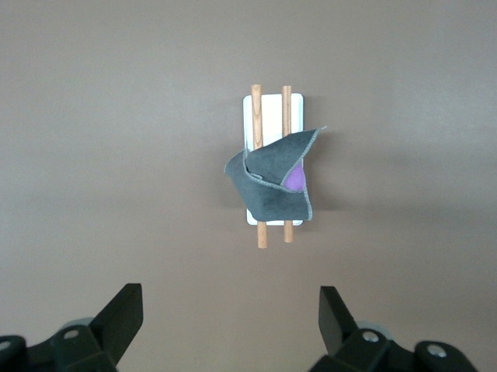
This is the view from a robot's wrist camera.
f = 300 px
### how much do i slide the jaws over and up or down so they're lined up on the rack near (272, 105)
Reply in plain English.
About 4.8 cm right and 18.0 cm up.

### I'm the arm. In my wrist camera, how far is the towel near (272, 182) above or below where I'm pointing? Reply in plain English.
4.8 cm up relative to the gripper axis.

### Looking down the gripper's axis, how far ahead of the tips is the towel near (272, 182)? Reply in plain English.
Approx. 27.8 cm.

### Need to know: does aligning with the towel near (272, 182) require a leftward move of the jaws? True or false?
false

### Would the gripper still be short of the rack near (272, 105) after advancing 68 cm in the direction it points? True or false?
false

